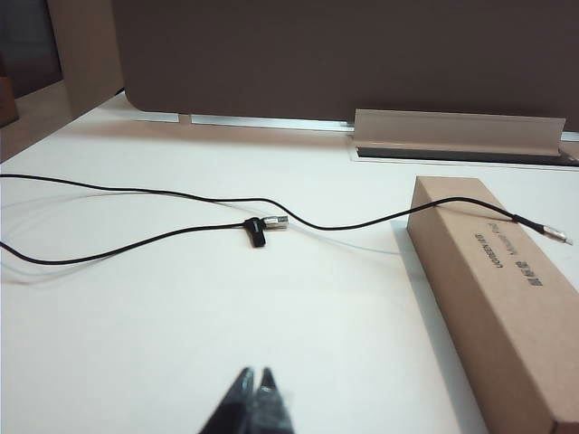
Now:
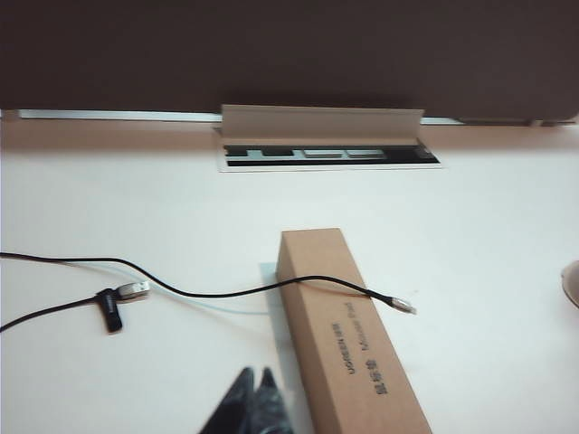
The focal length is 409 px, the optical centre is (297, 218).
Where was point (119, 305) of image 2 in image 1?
[264, 231]
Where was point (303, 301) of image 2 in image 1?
[441, 218]
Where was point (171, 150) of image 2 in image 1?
[309, 146]
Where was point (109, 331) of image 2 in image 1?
[254, 247]
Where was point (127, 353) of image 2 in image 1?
[267, 262]
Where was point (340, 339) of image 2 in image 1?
[485, 244]
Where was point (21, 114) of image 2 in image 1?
[192, 119]
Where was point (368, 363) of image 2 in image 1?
[519, 263]
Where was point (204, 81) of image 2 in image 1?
[342, 90]
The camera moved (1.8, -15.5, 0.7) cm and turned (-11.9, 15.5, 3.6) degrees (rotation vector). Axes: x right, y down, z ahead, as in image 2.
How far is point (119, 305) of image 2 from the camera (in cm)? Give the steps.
Match in image 1: (264, 231)
Lens distortion: small
Without the rotation = (264, 231) rotated by (11.9, -15.5, -3.6) degrees = (144, 149)
Disparity in y = 149 - 305 = -156 px
Pixels from centre = 149 - 218 = -69 px
Depth = (focal length * move down - pixels from centre * move ahead) / disparity = (409 * (-15.5) - (-69) * 0.7) / (-156) = (-6339.5 - (-48.3)) / (-156) = -6291.2 / (-156) = 40.3 cm
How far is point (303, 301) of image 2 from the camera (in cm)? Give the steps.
Match in image 1: (441, 218)
Lens distortion: small
Without the rotation = (441, 218) rotated by (11.9, -15.5, -3.6) degrees = (324, 128)
Disparity in y = 128 - 301 = -173 px
Pixels from centre = 128 - 218 = -90 px
Depth = (focal length * move down - pixels from centre * move ahead) / disparity = (409 * (-15.5) - (-90) * 0.7) / (-173) = (-6339.5 - (-63)) / (-173) = -6276.5 / (-173) = 36.3 cm
